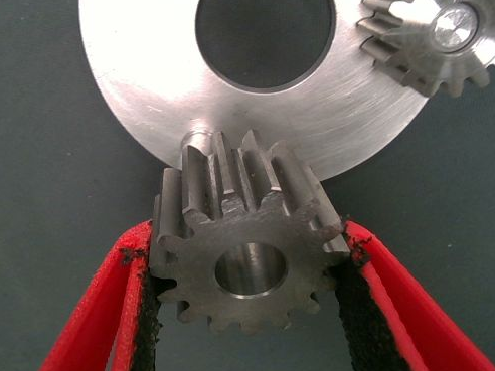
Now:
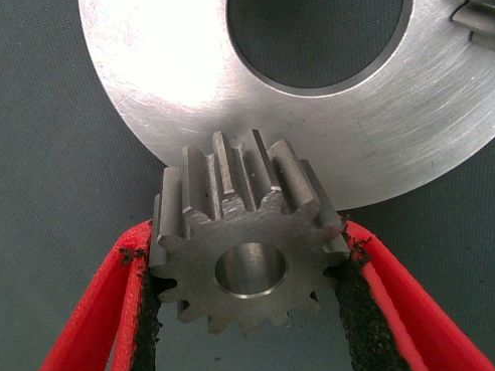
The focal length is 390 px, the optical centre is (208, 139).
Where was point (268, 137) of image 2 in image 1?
[217, 122]
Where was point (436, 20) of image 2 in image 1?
[350, 47]
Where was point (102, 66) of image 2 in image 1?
[90, 46]
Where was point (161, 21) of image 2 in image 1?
[143, 17]
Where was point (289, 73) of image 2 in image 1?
[239, 74]
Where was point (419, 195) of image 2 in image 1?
[332, 186]
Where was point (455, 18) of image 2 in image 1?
[364, 47]
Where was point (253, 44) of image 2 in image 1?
[214, 46]
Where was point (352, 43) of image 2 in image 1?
[290, 56]
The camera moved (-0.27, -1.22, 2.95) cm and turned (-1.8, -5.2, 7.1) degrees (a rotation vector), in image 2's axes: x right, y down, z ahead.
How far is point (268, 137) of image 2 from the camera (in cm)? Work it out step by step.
Same point in image 1: (217, 122)
Lens distortion: small
With the camera's turn undone = (217, 122) rotated by (1.8, 5.2, -7.1) degrees = (250, 106)
Parallax in y = 106 - 137 = -31 px
Pixels from centre = 106 - 139 = -33 px
Depth = (focal length * move down - pixels from centre * move ahead) / parallax = (390 * (-1.22) - (-33) * 2.95) / (-31) = (-475.8 - (-97.35)) / (-31) = -378.45 / (-31) = 12.2 cm
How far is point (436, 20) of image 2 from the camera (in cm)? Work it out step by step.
Same point in image 1: (350, 47)
Lens distortion: small
With the camera's turn undone = (350, 47) rotated by (1.8, 5.2, -7.1) degrees = (379, 10)
Parallax in x = 379 - 436 = -57 px
Pixels from centre = 379 - 208 = 171 px
Depth = (focal length * move right - pixels from centre * move ahead) / parallax = (390 * (-0.27) - 171 * 2.95) / (-57) = (-105.3 - 504.45) / (-57) = -609.75 / (-57) = 10.7 cm
